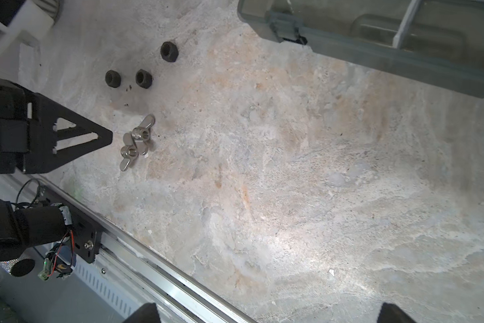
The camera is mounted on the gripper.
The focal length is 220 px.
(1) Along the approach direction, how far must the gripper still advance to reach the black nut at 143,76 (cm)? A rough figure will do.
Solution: 31 centimeters.
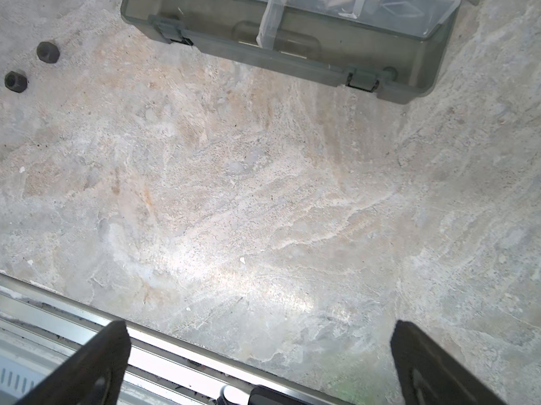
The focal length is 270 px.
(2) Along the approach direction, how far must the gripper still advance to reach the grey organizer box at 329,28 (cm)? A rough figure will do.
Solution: 25 centimeters.
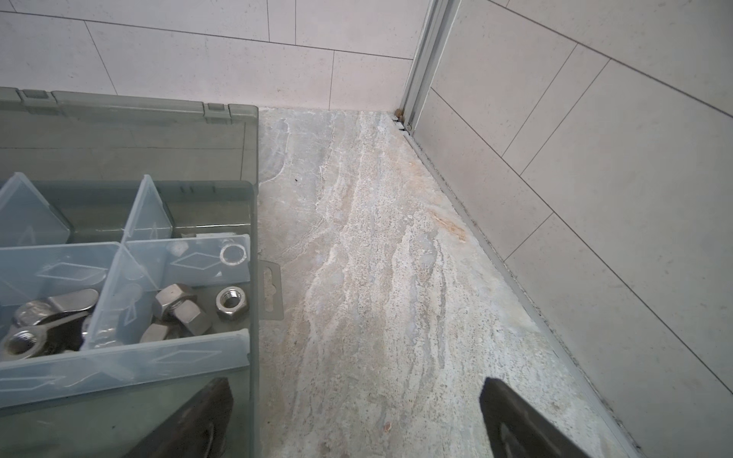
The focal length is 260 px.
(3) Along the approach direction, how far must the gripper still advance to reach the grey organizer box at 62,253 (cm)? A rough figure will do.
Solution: 7 centimeters.
